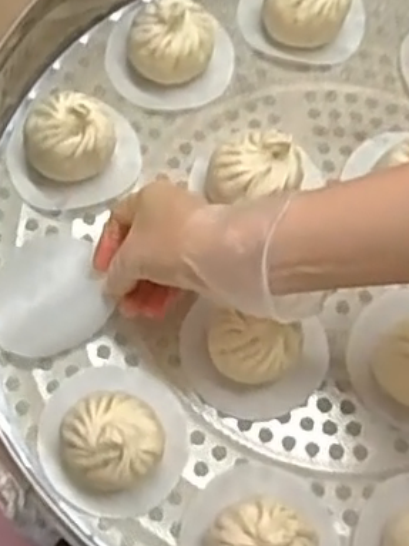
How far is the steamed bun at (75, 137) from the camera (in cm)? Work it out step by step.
Endpoints: (23, 137), (116, 137)
Real size ≈ 6.4 cm
Apparent size = 116 - 23 = 93 px
Focal length ≈ 850 px
Distance = focal length × real size / apparent size = 850 × 6.4 / 93 = 58.5 cm
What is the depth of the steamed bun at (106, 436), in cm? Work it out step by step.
Endpoints: (59, 442), (165, 442)
Real size ≈ 6.5 cm
Apparent size = 165 - 59 = 106 px
Distance = focal length × real size / apparent size = 850 × 6.5 / 106 = 52.1 cm
